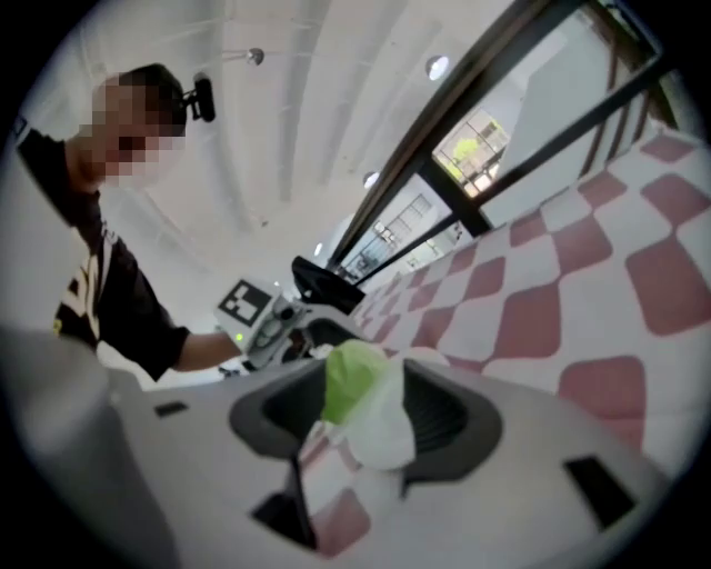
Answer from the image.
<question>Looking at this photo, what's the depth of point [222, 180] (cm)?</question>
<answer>I'd estimate 235.8 cm.</answer>
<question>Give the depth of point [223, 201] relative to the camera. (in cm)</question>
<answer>Depth: 274.0 cm.</answer>
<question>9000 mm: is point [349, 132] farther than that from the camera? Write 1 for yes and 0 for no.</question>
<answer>0</answer>
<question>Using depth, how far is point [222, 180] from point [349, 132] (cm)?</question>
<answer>About 342.5 cm, straight-line.</answer>
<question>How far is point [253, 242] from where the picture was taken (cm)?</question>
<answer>About 414.9 cm from the camera.</answer>
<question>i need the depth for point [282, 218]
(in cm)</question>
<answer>Close to 449.1 cm.</answer>
